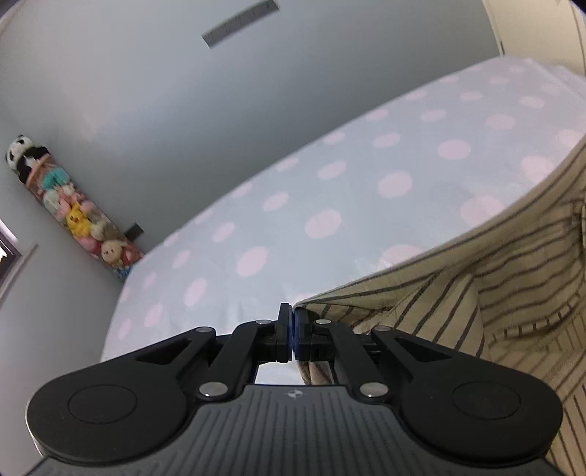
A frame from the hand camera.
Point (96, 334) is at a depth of 1.023 meters.
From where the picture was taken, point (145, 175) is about 1.124 meters away.
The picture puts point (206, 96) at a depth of 0.931 meters.
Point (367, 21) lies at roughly 0.745 meters from the camera.
